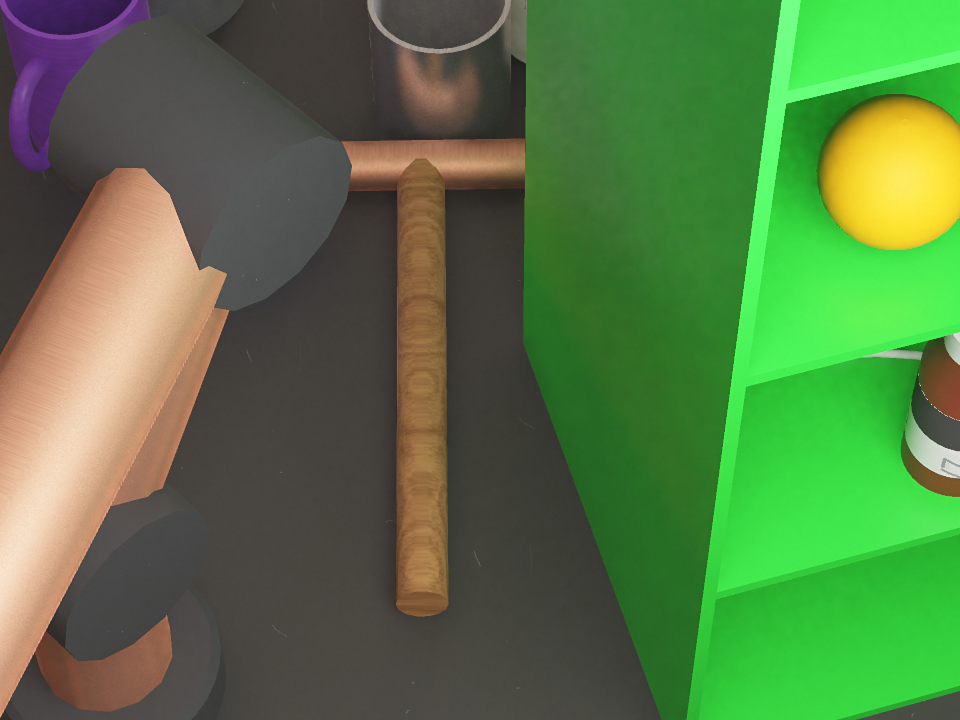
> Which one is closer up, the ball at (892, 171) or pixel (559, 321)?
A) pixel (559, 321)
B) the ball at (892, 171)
B
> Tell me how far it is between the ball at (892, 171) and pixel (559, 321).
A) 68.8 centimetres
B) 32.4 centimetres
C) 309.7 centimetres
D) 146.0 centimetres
B
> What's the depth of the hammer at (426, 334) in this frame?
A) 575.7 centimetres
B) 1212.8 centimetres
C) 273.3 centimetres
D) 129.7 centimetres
D
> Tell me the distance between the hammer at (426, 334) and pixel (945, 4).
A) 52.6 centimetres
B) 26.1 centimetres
A
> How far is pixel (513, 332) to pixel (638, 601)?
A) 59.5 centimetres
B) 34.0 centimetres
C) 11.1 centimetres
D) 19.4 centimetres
D
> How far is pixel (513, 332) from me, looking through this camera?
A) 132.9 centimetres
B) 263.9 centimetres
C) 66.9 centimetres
A
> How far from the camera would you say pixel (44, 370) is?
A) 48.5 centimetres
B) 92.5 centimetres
B
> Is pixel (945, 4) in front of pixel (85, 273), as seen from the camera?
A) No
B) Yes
B
